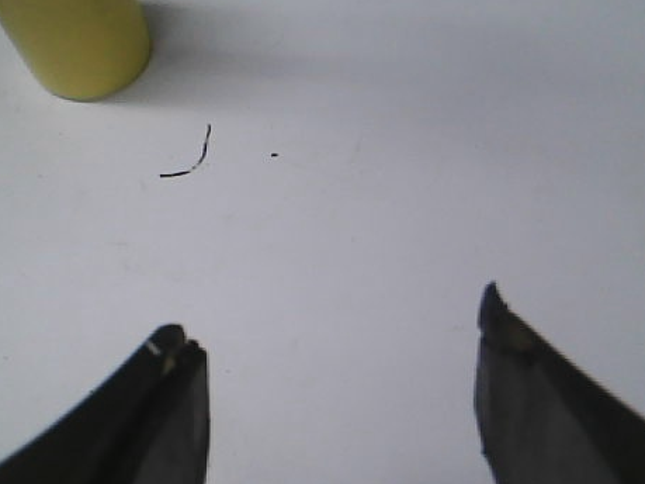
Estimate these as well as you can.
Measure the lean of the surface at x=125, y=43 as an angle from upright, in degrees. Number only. 0
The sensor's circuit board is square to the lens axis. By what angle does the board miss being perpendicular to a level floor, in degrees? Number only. 71
